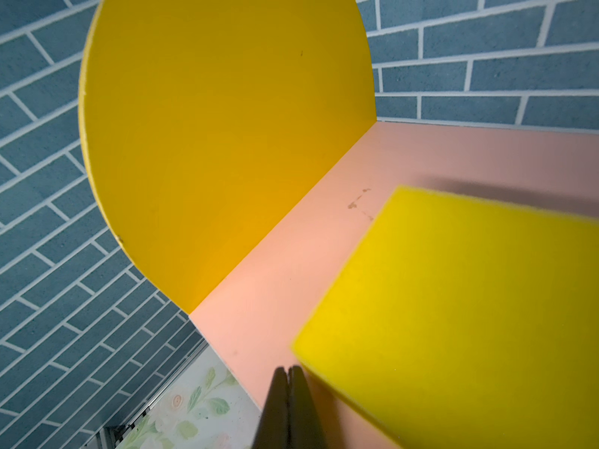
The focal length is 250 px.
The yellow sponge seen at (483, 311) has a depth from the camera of 7.7 centimeters.
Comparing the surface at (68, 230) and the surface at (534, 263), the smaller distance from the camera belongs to the surface at (534, 263).
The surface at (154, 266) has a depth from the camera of 11.8 centimeters.
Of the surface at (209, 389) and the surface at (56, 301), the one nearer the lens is the surface at (56, 301).
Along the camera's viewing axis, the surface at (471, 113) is 37.0 centimeters out.
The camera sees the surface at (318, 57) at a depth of 15.7 centimeters.
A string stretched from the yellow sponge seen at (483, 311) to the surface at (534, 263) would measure 2.3 centimeters.
